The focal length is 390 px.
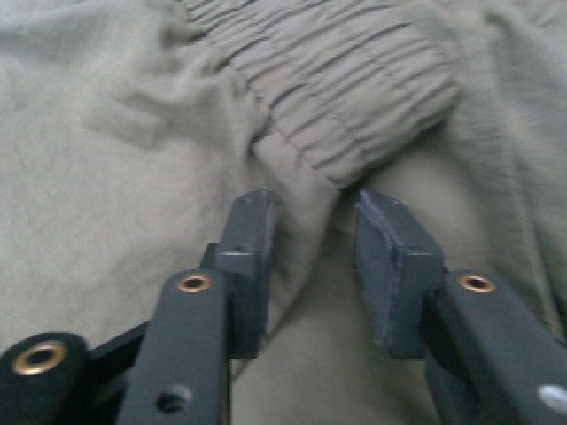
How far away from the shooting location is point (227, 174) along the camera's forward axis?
0.125 metres

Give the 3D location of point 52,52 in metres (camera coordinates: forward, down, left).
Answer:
(0.164, -0.069, 0.100)

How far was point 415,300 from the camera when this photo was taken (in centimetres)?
7.4

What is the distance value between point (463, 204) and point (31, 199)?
0.149m

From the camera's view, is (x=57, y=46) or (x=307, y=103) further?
(x=57, y=46)

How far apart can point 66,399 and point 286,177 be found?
7.9 centimetres

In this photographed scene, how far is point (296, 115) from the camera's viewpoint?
0.119 metres

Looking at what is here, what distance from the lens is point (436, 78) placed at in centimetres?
11.3

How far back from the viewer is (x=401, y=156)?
0.401 feet

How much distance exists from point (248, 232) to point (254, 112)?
0.059 meters

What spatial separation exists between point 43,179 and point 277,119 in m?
0.093

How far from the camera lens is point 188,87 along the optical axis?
5.30 inches

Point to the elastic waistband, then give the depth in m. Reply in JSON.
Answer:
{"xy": [333, 80], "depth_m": 0.117}

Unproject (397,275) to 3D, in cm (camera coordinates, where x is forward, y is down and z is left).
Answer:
(7.4, 1.2, -2.2)

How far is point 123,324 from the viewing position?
11.7 cm

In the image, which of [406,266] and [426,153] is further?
[426,153]

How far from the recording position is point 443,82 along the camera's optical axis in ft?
0.370

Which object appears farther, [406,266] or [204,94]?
[204,94]
